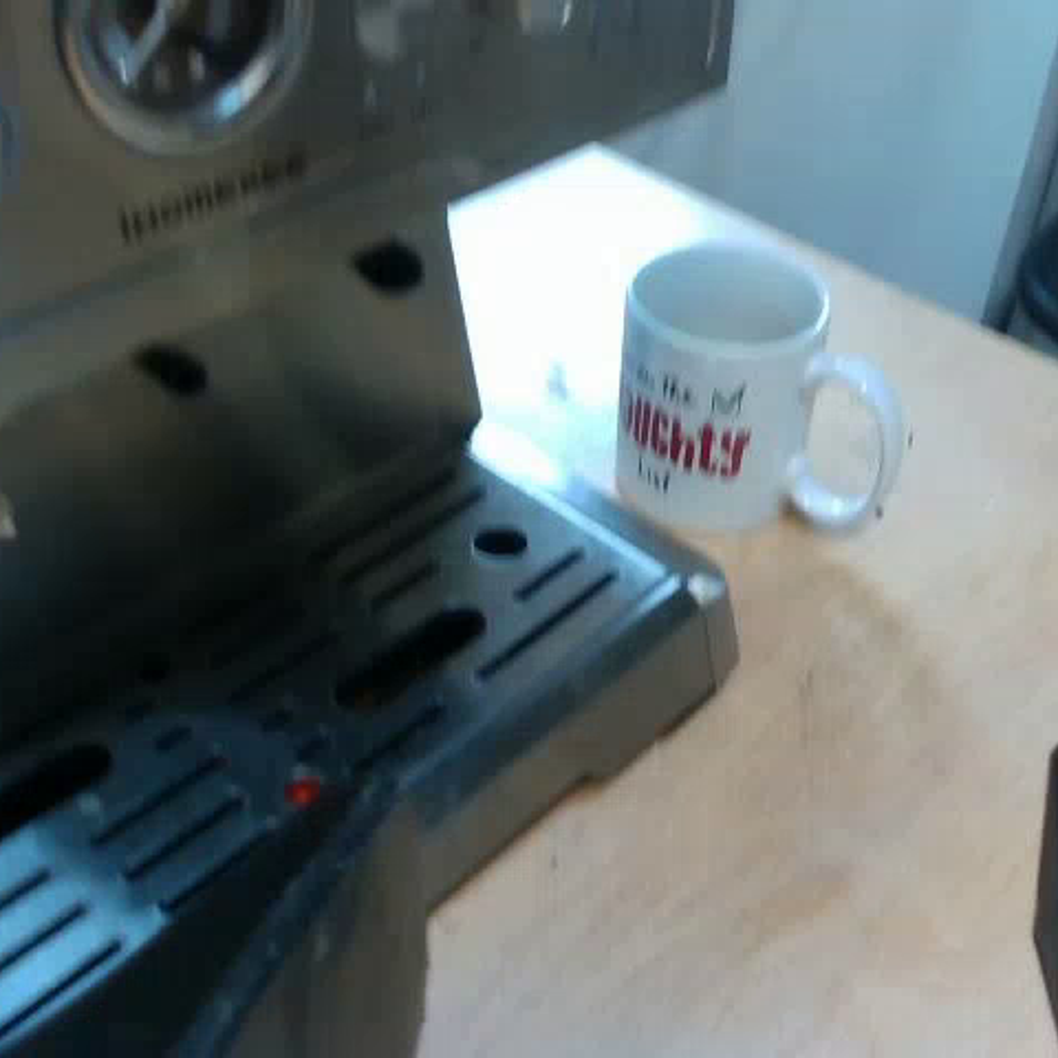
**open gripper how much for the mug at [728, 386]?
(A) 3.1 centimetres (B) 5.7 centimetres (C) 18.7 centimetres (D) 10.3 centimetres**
(D)

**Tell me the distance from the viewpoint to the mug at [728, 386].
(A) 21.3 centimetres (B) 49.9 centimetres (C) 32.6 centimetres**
(B)

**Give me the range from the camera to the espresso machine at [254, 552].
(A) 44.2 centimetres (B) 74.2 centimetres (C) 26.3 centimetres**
(A)

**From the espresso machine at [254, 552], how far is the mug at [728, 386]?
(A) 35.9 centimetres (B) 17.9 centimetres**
(B)

